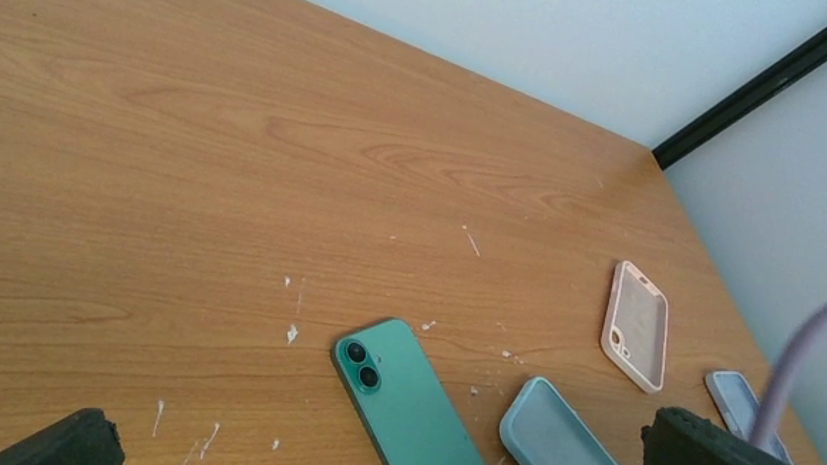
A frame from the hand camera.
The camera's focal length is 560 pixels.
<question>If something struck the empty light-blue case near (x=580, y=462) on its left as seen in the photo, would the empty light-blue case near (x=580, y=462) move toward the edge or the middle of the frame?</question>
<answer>the edge</answer>
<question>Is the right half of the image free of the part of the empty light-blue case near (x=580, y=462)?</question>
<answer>no</answer>
